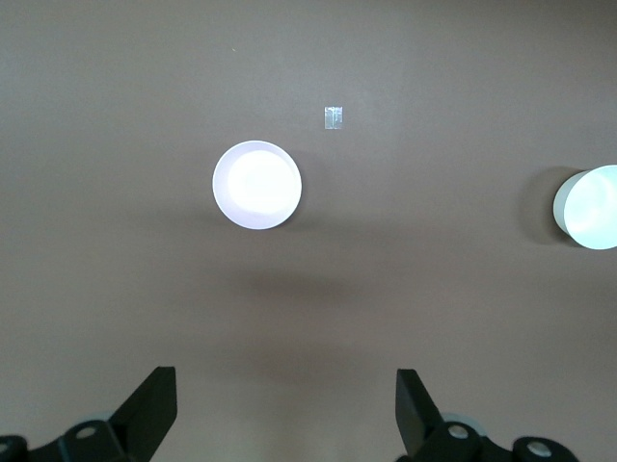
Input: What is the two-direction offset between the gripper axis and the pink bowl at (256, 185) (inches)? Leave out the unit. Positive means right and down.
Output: -2.7, -4.0
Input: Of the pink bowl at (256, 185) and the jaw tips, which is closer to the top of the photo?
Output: the pink bowl at (256, 185)
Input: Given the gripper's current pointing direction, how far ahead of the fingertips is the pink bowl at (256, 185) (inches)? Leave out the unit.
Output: 15.0
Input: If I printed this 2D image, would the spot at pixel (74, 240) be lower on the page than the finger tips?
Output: no
